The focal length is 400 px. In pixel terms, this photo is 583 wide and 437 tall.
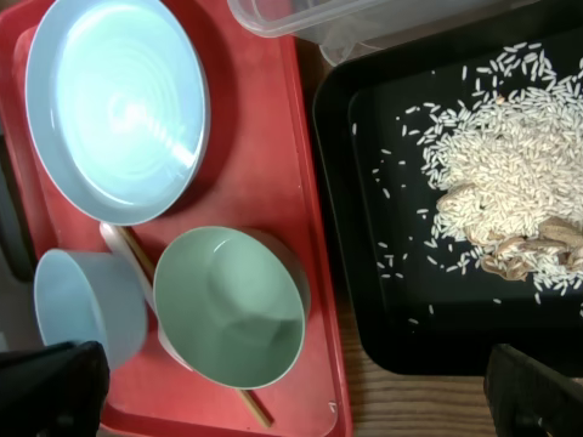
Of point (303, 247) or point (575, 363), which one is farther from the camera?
point (303, 247)

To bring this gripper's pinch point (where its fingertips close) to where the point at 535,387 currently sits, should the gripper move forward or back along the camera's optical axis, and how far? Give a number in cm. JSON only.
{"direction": "back", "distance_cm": 2.0}

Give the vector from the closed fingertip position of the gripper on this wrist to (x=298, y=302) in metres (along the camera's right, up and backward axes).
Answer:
(0.003, -0.018, -0.151)

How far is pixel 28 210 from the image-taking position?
0.38 m

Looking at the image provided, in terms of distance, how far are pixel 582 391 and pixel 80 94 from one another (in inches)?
15.02

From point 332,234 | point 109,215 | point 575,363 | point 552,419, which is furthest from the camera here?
point 109,215

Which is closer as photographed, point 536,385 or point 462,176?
point 536,385

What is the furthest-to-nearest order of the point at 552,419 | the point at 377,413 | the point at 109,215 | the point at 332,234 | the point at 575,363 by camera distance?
the point at 109,215 → the point at 377,413 → the point at 332,234 → the point at 575,363 → the point at 552,419

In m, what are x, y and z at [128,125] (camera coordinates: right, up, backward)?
(-0.135, 0.077, -0.326)

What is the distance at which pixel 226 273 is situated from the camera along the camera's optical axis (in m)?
0.32

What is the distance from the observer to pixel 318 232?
26.6 cm

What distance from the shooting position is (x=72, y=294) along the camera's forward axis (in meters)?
0.37

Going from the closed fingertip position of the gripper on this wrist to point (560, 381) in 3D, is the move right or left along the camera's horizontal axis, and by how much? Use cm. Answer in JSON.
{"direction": "right", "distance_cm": 4.9}

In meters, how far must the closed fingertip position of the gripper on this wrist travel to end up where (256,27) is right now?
0.13

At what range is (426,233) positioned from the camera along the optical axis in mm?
252

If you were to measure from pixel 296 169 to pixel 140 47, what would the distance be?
6.19 inches

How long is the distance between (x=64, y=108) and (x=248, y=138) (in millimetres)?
183

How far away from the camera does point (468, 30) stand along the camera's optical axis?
0.634 ft

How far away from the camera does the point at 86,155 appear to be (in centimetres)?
35.0

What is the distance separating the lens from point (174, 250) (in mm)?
281

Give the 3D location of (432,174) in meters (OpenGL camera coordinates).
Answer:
(0.088, 0.027, -0.243)

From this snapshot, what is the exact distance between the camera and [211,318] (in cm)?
32.2

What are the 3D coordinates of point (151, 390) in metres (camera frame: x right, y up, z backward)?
(-0.138, -0.169, -0.386)

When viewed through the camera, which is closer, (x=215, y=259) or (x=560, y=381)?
(x=560, y=381)

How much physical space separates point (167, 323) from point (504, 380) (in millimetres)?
255

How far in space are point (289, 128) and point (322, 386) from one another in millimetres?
199

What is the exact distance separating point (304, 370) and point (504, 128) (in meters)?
0.22
